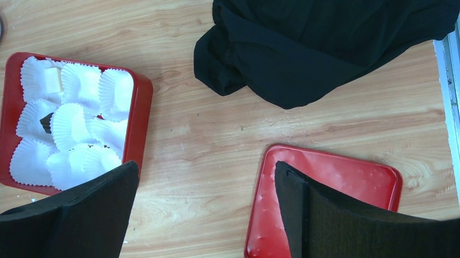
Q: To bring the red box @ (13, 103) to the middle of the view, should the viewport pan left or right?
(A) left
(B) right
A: (A) left
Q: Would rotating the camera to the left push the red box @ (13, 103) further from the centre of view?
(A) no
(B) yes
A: (A) no
